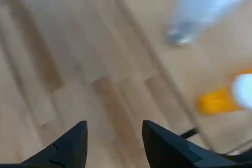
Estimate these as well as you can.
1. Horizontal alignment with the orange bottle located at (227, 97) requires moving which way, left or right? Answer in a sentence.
For alignment with the orange bottle located at (227, 97), the direction of travel is right.
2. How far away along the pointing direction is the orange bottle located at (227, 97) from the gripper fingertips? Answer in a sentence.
In the gripper's forward direction, the gap from the tips to the orange bottle located at (227, 97) measures 36 millimetres.
